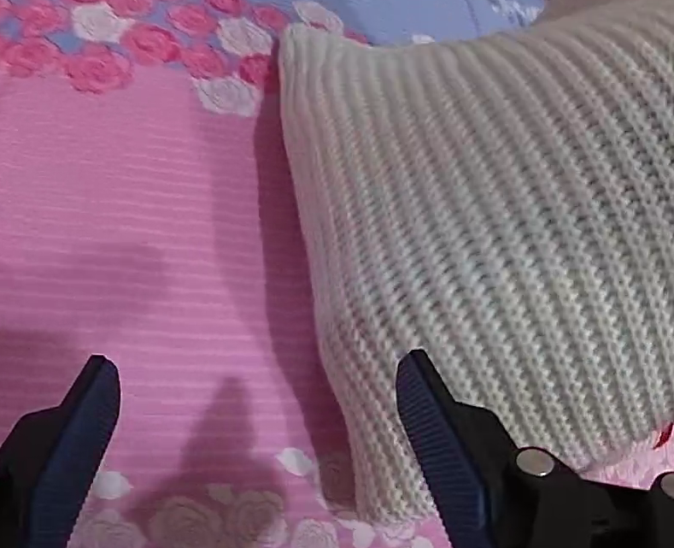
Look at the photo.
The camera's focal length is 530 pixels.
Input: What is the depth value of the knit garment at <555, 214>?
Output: I'd estimate 14.9 centimetres.
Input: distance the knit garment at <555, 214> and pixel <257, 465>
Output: About 13.5 centimetres apart.
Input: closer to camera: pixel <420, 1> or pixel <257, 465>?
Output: Pixel <257, 465> is in front.
